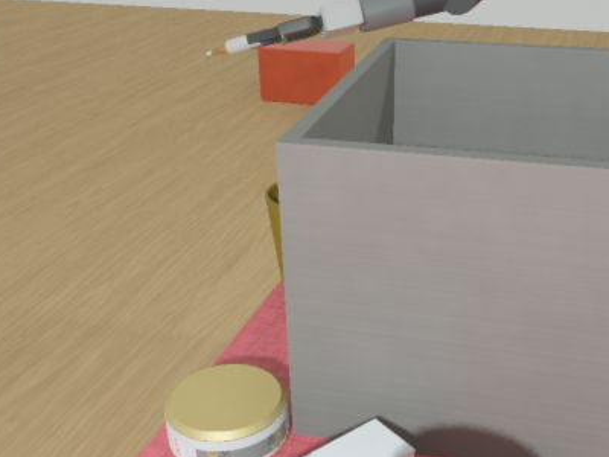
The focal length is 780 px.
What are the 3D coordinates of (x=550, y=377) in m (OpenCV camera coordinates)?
(0.154, 0.093, 0.475)

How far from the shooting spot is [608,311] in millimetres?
445

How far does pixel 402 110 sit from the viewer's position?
734mm

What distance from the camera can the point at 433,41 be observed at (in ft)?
2.301

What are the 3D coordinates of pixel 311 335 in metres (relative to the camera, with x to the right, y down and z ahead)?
(0.004, 0.071, 0.518)

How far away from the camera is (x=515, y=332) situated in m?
0.470

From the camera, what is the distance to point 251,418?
0.524 meters

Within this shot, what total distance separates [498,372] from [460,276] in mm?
72

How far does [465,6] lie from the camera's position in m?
1.019

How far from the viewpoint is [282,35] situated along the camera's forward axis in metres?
0.992

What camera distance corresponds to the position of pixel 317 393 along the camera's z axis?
53.7 cm

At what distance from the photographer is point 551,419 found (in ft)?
1.600

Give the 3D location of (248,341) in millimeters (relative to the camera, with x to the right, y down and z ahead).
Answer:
(-48, 97, 671)
